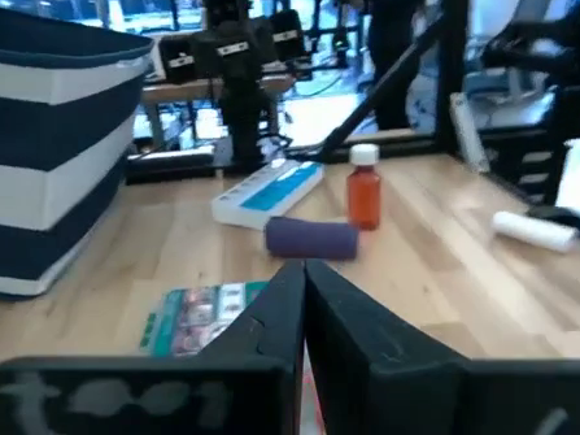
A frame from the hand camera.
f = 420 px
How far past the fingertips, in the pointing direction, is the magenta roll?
13.6 inches.

